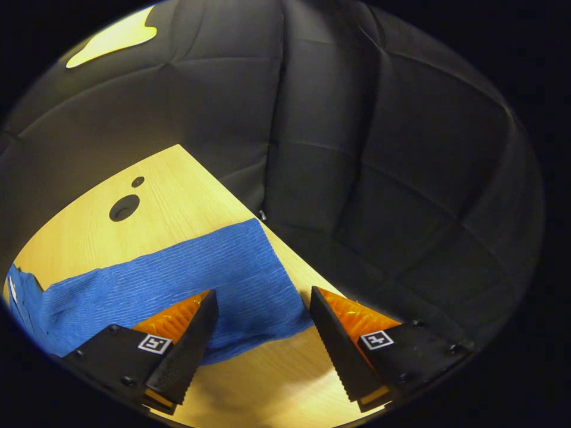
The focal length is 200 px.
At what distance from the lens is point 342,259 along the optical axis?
69.4 cm

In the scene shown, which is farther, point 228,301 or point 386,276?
point 386,276

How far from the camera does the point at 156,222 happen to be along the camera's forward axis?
0.19m

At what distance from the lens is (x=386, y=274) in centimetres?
60.0

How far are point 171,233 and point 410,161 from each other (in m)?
0.48

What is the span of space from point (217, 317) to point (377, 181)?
1.543 feet

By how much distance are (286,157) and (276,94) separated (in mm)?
214

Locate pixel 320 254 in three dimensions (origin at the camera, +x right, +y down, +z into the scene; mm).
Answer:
(147, 184, 751)

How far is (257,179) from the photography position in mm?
626

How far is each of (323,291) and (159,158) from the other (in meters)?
0.37

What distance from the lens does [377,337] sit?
0.06m

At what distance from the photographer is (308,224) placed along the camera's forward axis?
2.284 feet

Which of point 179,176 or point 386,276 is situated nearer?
point 179,176

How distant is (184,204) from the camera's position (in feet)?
0.69

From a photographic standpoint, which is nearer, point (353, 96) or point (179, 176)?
point (179, 176)

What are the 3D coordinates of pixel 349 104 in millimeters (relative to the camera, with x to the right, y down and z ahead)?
(159, -289, 356)

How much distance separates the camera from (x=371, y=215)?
0.51m

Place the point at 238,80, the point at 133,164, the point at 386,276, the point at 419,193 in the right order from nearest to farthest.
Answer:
the point at 133,164 < the point at 238,80 < the point at 419,193 < the point at 386,276

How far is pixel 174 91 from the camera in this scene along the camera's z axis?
0.24m

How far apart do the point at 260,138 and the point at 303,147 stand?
0.414ft

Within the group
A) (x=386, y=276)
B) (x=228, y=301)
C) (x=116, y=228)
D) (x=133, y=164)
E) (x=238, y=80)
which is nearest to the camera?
(x=228, y=301)

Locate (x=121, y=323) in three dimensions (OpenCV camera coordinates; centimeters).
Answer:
(-13.9, 11.0, 8.9)

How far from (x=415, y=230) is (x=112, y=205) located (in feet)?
2.23
